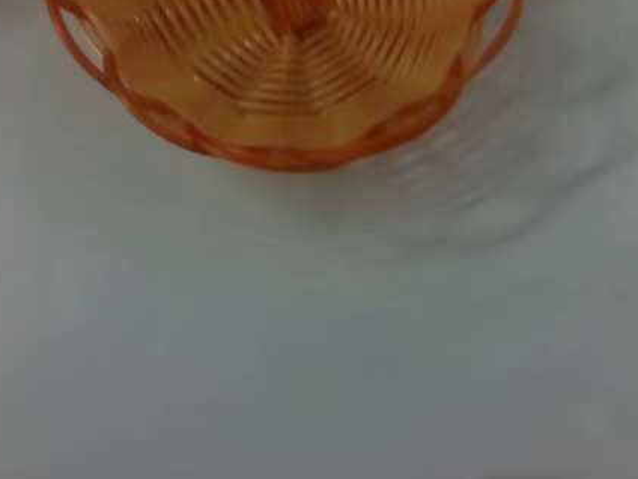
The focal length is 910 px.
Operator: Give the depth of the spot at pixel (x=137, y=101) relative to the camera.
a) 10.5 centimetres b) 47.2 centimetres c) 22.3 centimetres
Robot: c) 22.3 centimetres
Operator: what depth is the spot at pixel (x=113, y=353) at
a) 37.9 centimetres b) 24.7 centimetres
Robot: b) 24.7 centimetres
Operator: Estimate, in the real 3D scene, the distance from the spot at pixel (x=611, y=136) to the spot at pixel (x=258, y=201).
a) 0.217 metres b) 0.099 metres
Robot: b) 0.099 metres
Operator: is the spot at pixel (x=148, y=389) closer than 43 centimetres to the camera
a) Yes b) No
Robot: a) Yes
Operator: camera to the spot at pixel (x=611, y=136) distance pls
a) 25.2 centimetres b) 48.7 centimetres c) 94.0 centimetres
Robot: a) 25.2 centimetres
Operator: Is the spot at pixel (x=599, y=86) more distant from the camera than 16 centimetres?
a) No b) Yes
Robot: b) Yes
